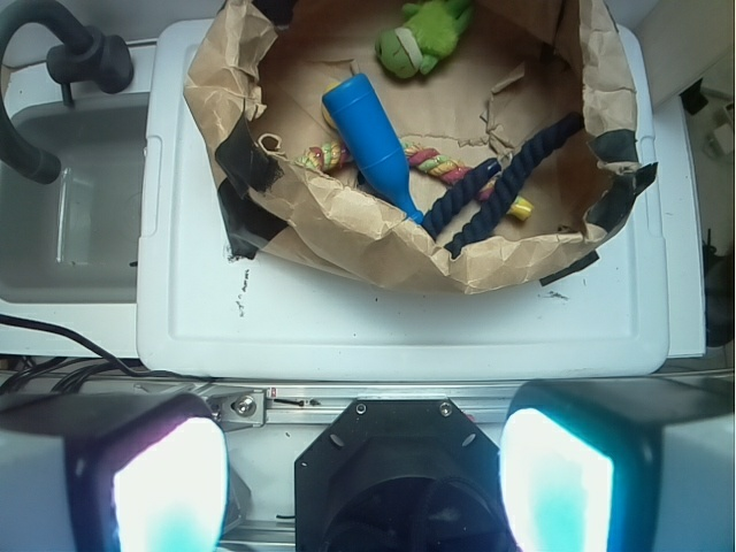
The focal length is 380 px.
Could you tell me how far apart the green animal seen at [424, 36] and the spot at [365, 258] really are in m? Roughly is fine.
About 0.20 meters
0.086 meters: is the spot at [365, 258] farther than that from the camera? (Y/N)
Y
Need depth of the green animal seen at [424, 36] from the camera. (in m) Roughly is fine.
About 0.28 meters
